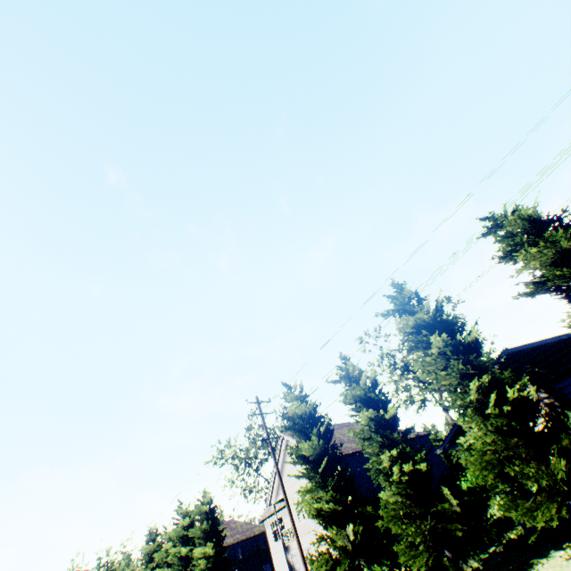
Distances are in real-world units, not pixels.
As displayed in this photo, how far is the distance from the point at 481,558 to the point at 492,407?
27.4 ft

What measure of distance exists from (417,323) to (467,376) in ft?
9.53

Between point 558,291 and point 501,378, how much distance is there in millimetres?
3933

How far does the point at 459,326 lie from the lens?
44.1 ft

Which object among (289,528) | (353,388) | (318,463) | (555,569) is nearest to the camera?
(555,569)

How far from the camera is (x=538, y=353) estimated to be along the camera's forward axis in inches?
543

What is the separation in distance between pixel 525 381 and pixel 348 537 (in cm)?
1152

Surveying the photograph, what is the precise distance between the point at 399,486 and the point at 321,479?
18.2 feet

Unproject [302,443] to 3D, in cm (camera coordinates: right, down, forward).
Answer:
(115, 1049, 1891)

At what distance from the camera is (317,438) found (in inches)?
709

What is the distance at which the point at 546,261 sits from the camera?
10.7m

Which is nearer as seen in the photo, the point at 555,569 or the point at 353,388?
the point at 555,569

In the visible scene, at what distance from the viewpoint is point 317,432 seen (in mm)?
19188

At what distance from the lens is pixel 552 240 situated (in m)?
11.3

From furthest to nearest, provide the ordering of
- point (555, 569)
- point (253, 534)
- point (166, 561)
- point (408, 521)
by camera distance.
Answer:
point (253, 534), point (166, 561), point (408, 521), point (555, 569)

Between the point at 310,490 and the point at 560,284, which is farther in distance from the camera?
the point at 310,490

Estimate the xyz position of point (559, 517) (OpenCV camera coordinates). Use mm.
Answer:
(8288, 7021, 8625)

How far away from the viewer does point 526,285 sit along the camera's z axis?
1172 cm

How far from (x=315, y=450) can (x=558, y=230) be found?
54.4ft

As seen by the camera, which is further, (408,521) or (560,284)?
(408,521)

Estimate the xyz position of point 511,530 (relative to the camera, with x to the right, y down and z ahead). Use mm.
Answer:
(11252, 12184, 14203)

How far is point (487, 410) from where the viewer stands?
35.6 feet

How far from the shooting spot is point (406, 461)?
46.4 feet
